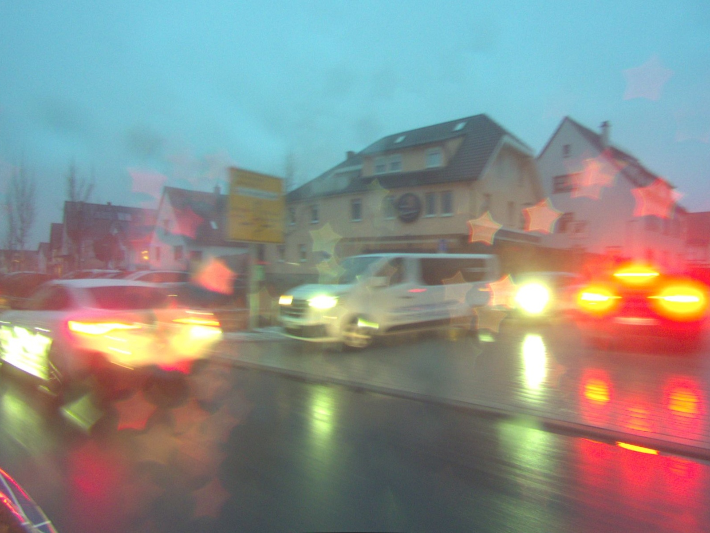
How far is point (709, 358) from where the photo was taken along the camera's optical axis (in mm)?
7122

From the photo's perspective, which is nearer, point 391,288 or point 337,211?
point 391,288

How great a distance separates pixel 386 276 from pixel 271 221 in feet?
14.5

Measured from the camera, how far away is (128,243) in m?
51.6

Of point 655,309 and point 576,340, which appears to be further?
point 576,340

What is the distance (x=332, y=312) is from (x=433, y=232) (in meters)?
14.2

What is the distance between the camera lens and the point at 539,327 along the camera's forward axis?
11726 mm

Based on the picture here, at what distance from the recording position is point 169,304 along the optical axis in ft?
16.6

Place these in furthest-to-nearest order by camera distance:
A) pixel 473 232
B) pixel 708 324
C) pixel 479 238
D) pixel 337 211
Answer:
pixel 337 211
pixel 473 232
pixel 479 238
pixel 708 324

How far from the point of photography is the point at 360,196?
2806 centimetres

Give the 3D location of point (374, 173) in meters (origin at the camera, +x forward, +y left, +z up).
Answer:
(29.08, -1.29, 5.94)

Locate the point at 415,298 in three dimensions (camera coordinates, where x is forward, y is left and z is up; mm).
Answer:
(9332, -1277, -647)

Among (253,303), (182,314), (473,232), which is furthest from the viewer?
(473,232)

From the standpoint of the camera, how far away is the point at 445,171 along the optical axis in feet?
82.8

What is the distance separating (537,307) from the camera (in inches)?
498

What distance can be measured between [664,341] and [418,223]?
1848 centimetres

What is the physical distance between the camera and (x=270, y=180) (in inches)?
460

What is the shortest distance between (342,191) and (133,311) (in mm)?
24405

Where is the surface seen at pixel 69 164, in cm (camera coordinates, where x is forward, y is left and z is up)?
(1664, 1071, 373)

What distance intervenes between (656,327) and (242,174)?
9406 mm

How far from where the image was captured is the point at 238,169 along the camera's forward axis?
36.3 ft

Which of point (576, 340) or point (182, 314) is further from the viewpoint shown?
point (576, 340)

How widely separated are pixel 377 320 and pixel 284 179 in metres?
5.20
